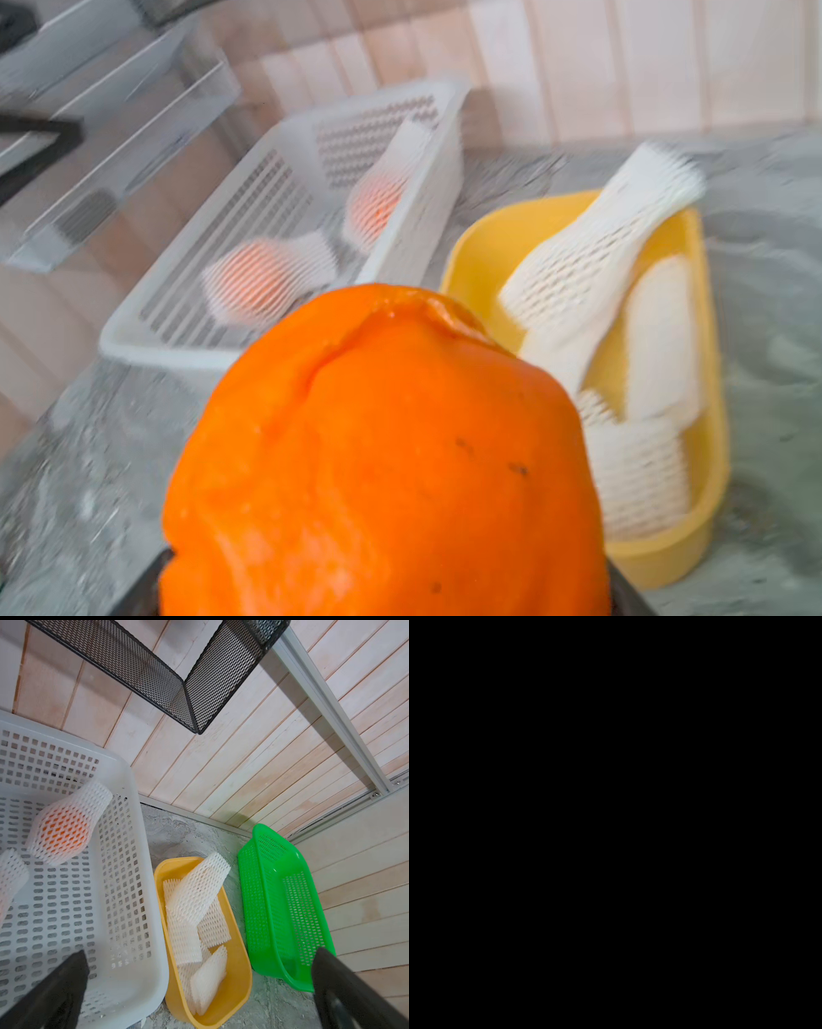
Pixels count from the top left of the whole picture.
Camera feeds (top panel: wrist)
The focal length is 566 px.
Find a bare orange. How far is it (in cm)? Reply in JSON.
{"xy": [386, 502], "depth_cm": 6.8}
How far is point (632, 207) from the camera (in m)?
0.36
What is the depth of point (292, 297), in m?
0.57
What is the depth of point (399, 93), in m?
0.63
